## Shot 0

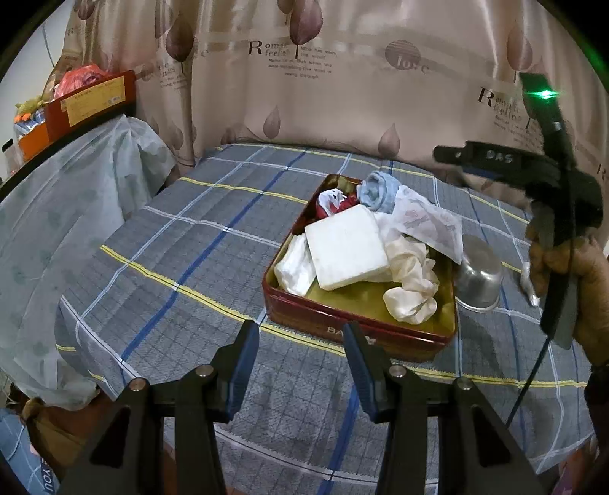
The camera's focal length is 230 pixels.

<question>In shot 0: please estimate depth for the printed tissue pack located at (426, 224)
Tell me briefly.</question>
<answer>Roughly 22.6 centimeters from the viewpoint.</answer>
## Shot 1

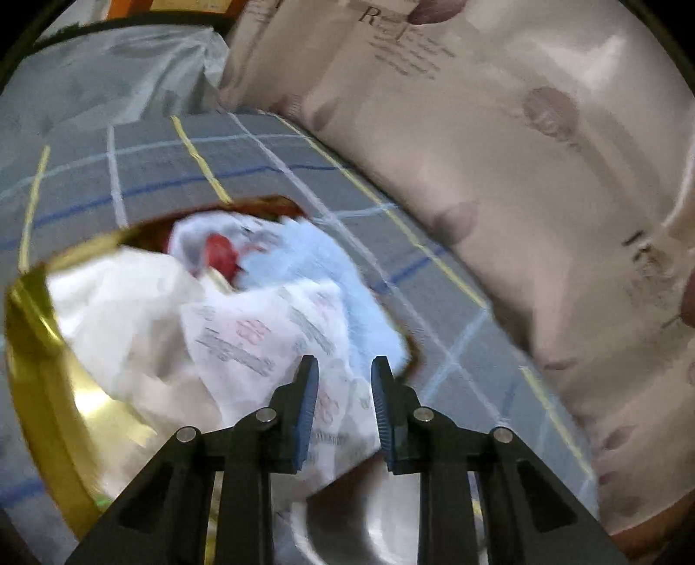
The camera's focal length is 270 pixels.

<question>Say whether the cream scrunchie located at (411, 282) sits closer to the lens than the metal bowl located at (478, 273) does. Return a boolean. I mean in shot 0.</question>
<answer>True</answer>
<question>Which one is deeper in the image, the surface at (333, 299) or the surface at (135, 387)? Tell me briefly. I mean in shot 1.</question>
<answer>It would be the surface at (333, 299).</answer>
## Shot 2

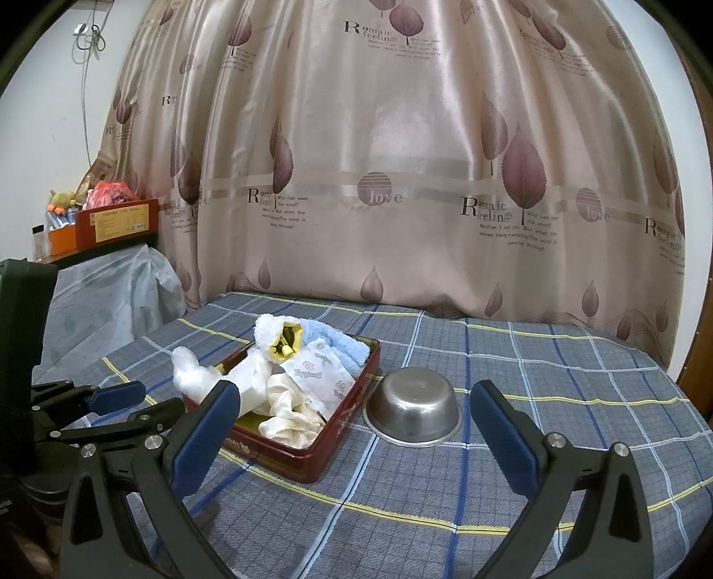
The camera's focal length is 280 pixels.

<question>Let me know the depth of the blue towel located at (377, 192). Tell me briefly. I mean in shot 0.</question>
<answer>It's about 26.2 centimeters away.</answer>
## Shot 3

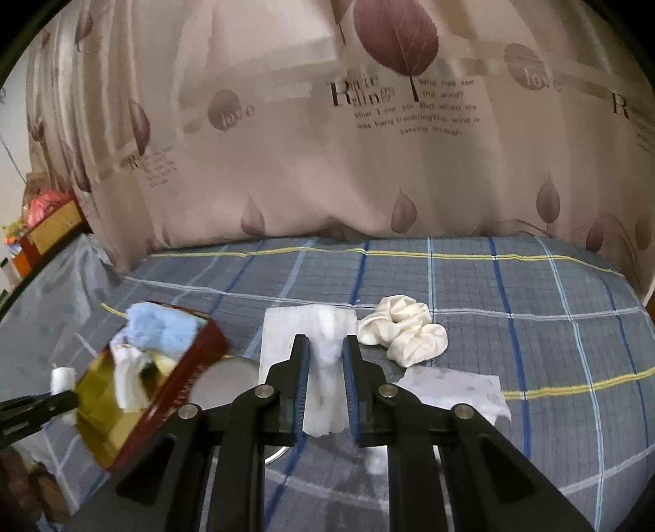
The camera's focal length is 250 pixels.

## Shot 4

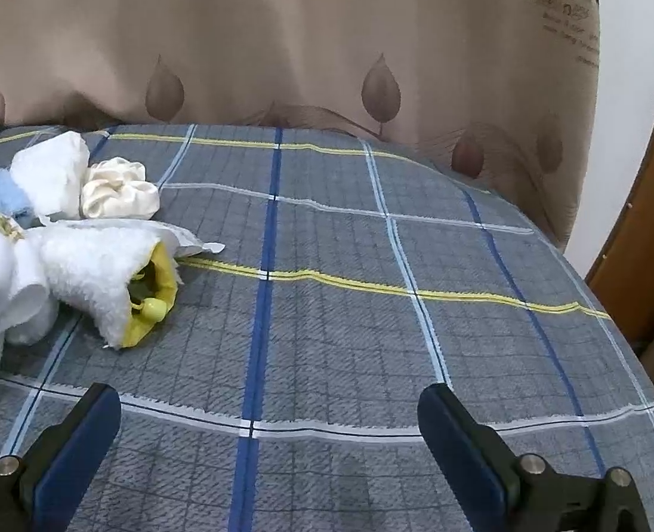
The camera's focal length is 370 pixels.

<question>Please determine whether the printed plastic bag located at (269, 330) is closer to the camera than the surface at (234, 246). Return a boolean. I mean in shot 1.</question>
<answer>True</answer>
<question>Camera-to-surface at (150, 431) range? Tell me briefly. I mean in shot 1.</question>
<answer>7.2 centimeters, roughly.</answer>
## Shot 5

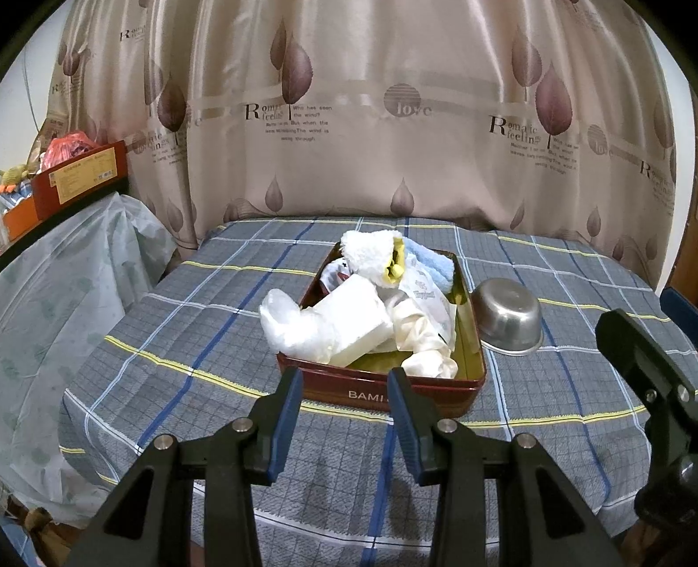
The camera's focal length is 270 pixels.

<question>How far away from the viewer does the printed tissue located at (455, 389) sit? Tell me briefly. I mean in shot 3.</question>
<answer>It's about 16.5 centimeters away.</answer>
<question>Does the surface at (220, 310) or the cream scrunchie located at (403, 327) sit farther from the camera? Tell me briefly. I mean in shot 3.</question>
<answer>The surface at (220, 310) is further.</answer>
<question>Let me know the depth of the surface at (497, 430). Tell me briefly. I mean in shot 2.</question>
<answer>Approximately 8.0 centimeters.</answer>
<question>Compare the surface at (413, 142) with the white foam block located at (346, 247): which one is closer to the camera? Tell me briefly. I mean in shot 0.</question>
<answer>The white foam block located at (346, 247), it seems.</answer>
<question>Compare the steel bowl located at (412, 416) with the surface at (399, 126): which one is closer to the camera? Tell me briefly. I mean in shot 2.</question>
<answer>the steel bowl located at (412, 416)</answer>
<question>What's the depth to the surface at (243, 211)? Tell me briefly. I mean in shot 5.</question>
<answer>About 64.4 centimeters from the camera.</answer>
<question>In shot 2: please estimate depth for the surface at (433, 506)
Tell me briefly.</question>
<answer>Estimated at 18.7 centimeters.</answer>
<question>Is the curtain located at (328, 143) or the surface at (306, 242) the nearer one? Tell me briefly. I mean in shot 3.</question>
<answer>Closer: the curtain located at (328, 143)</answer>
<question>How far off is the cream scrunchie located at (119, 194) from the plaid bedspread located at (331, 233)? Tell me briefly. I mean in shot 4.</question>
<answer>About 16.4 centimeters.</answer>
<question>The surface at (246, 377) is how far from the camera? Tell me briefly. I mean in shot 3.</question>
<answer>That's 20.9 centimeters.</answer>
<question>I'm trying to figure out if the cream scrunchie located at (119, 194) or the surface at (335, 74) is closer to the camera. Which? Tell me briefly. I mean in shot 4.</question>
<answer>That's the cream scrunchie located at (119, 194).</answer>
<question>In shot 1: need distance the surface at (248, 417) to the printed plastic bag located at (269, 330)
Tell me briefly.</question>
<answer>Straight line: 4.5 centimeters.</answer>
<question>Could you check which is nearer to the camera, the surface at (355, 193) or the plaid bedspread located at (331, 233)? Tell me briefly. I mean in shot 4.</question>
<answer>That's the plaid bedspread located at (331, 233).</answer>
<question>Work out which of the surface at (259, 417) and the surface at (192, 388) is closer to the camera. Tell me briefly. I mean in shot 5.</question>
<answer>Going with the surface at (259, 417).</answer>
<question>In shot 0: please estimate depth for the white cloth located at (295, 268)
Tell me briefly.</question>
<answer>It's about 22.8 centimeters away.</answer>
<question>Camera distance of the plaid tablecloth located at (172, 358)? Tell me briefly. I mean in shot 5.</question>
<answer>It's roughly 25.7 centimeters from the lens.</answer>
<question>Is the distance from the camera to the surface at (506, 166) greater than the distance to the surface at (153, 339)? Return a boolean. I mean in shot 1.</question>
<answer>True</answer>
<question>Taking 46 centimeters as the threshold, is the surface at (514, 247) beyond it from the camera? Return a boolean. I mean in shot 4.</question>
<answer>False</answer>
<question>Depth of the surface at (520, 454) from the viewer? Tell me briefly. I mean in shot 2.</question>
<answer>It's 6.4 centimeters away.</answer>
